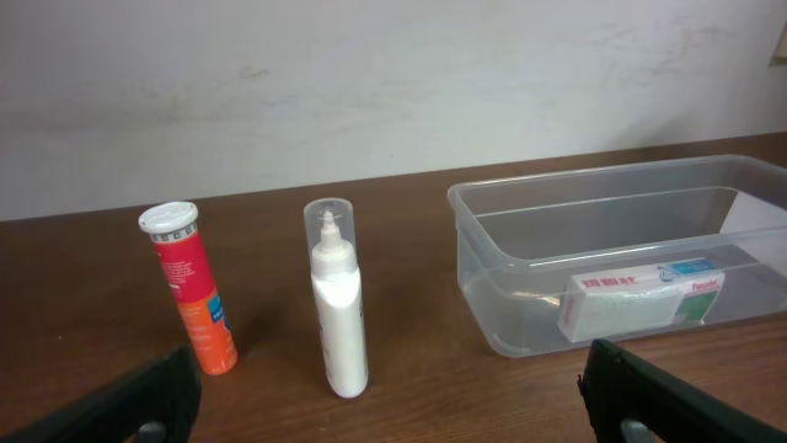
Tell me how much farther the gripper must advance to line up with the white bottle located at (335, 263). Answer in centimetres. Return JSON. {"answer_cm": 13.3}
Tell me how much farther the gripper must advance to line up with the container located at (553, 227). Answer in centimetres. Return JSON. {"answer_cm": 28.7}
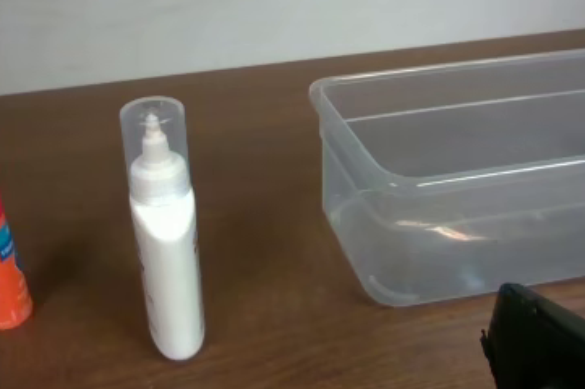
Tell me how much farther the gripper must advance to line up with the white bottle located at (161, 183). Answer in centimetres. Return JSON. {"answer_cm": 13.3}
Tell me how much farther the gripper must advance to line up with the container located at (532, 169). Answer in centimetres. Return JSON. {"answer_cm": 16.0}
